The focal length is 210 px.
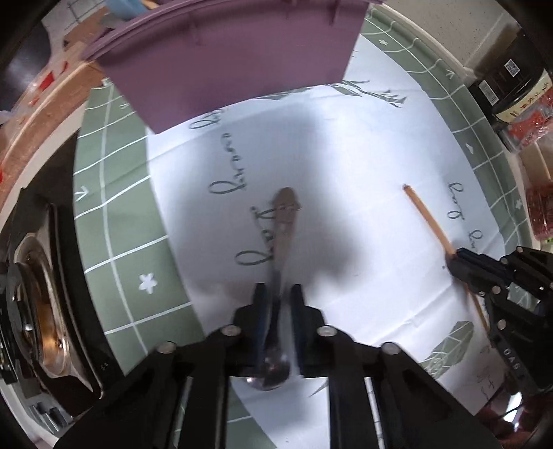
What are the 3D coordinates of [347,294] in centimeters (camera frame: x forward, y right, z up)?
(12.9, 4.5, -3.9)

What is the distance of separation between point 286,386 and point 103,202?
0.195m

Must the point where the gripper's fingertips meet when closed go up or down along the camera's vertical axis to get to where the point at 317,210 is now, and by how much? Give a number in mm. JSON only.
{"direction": "up", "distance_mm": 50}

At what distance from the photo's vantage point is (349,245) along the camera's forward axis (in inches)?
5.29

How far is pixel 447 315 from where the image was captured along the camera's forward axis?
126 millimetres

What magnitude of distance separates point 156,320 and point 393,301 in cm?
16.5

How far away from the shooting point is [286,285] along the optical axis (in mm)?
129

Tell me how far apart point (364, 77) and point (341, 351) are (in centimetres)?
23.5

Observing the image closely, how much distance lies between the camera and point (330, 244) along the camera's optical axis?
134 millimetres

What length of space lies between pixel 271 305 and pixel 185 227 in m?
0.076

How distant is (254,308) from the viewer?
9.4 cm

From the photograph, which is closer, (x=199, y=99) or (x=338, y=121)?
(x=199, y=99)

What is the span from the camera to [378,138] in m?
0.149

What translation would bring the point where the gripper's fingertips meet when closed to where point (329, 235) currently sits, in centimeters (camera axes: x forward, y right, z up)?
(0.5, 3.4, 3.4)

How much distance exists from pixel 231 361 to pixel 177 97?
0.162 meters

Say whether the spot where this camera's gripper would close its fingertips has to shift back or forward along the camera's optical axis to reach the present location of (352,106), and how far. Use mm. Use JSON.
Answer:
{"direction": "forward", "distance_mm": 22}

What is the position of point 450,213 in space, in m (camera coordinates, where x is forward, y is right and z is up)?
(0.142, 0.153, 0.018)

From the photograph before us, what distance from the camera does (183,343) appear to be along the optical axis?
0.119m

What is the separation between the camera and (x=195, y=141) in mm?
142

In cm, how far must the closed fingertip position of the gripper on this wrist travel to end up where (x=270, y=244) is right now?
2.8

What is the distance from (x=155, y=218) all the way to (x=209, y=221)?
0.042m

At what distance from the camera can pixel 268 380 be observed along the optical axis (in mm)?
109

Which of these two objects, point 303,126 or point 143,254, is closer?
point 143,254

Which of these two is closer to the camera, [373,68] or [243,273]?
[243,273]

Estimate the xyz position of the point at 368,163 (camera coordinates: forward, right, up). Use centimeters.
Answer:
(14.5, 6.9, 5.3)
